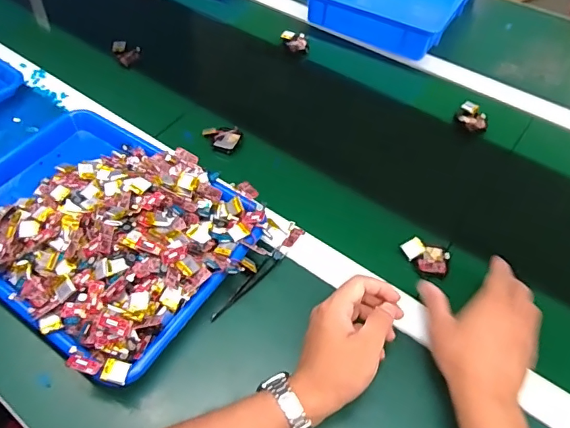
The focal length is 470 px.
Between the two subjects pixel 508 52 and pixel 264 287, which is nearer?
pixel 264 287

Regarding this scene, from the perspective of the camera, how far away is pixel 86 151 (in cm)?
62.9

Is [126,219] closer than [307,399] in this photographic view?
No

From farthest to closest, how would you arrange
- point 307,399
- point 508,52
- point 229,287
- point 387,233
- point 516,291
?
point 508,52
point 387,233
point 229,287
point 516,291
point 307,399

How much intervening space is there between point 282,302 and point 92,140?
355 mm

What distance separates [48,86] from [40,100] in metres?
0.03

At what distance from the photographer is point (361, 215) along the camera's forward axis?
624mm

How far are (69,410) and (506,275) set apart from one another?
43.9 centimetres

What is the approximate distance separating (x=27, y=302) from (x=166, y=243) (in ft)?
0.48

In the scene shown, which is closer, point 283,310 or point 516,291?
point 516,291

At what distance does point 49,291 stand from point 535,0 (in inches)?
95.03

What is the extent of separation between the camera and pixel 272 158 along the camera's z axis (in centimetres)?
62.5

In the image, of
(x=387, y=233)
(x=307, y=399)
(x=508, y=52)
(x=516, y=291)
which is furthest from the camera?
(x=508, y=52)

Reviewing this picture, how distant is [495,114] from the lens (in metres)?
0.72

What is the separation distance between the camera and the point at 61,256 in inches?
18.31

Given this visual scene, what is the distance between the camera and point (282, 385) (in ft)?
1.33

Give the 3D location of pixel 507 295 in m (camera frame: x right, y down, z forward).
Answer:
(0.204, 0.075, 0.443)

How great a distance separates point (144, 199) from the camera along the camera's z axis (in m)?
0.51

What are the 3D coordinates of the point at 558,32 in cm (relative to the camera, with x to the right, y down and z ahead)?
(50.8, -33.8, 90.6)

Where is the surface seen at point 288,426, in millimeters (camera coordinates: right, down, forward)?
(2, 173, 381)

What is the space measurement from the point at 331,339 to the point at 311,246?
0.16 m

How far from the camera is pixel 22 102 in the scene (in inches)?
26.01

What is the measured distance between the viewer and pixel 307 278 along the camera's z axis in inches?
20.75
